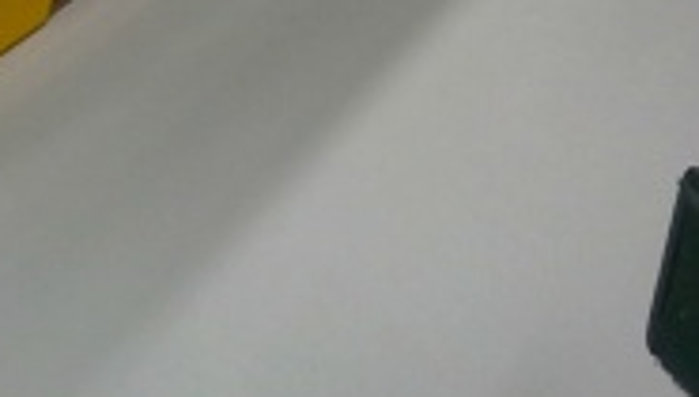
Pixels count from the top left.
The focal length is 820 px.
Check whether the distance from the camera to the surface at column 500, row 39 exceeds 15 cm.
yes
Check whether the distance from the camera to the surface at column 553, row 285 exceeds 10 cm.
yes
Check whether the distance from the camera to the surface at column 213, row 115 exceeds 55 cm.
no
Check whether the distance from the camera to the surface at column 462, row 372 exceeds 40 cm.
no
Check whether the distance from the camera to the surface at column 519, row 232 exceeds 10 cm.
yes
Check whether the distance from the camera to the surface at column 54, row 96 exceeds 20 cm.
yes
